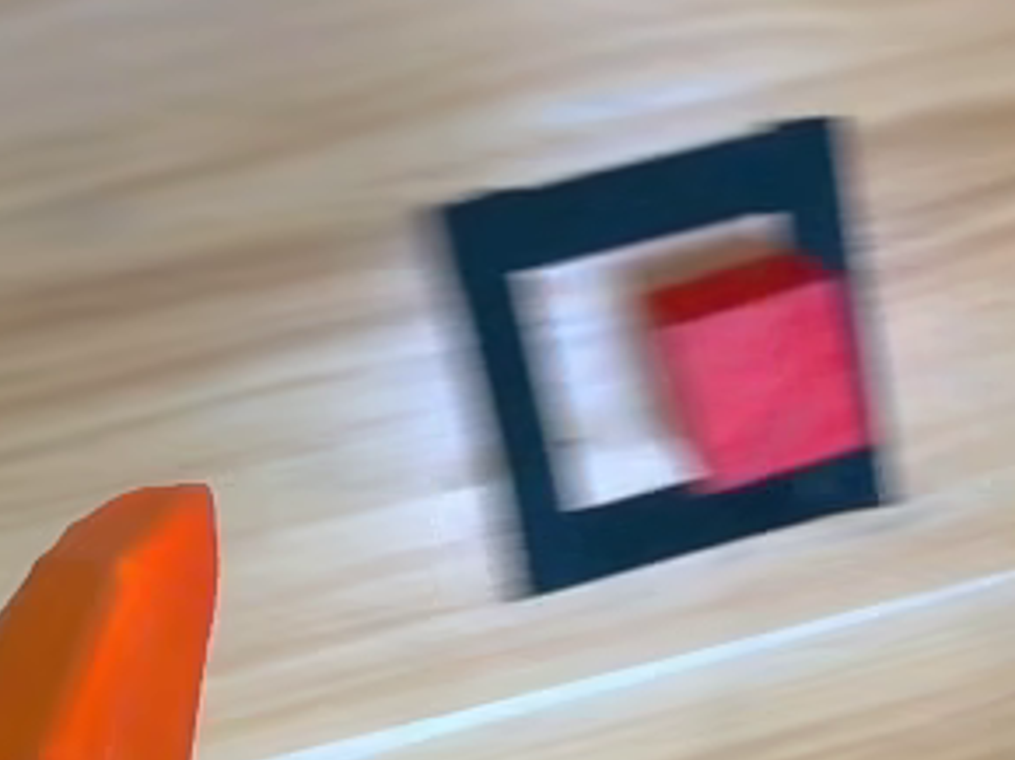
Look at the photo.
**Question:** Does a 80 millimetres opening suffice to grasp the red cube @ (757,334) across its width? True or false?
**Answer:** true

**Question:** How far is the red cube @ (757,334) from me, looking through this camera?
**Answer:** 29.9 centimetres

